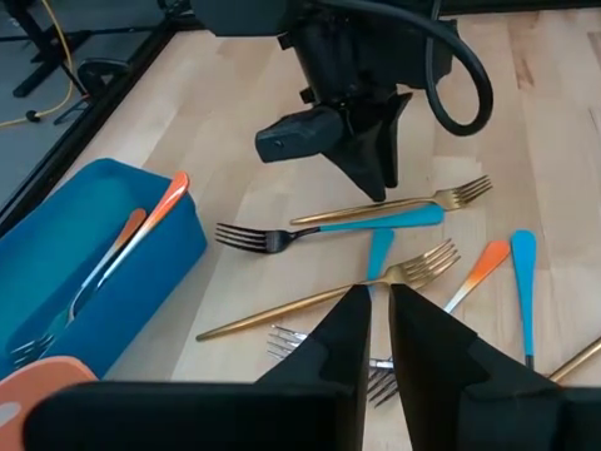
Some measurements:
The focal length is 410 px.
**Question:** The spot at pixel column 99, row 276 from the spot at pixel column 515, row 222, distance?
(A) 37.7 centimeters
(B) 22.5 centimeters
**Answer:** (A)

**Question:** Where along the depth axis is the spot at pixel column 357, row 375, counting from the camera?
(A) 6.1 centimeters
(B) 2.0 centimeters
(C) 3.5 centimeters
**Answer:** (A)

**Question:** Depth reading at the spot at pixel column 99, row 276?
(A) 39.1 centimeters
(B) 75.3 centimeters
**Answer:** (A)

